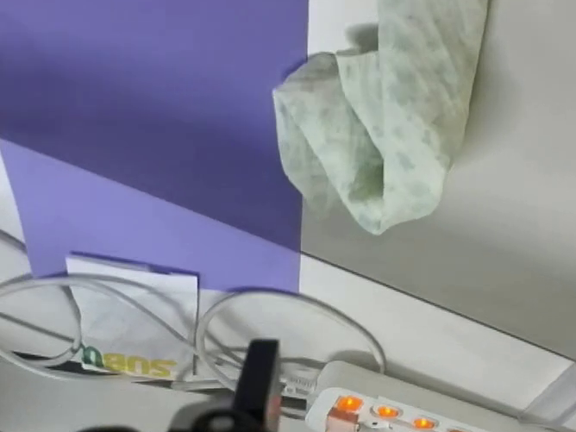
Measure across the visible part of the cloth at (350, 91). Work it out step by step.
True span ≈ 13.1 cm
Edges: (286, 79), (468, 114)
Span in the image = √((468 − 286)² + (114 − 79)²) = 185 px
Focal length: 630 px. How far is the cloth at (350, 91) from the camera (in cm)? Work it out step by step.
Distance from the camera = focal length × true span ÷ span in the image = 630 × 13.1 ÷ 185 = 44.6 cm
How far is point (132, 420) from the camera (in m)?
0.773
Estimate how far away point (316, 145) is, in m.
0.460
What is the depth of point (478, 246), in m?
0.566
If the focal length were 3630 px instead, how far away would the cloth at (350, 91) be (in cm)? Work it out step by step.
Distance from the camera = focal length × true span ÷ span in the image = 3630 × 13.1 ÷ 185 = 257.0 cm
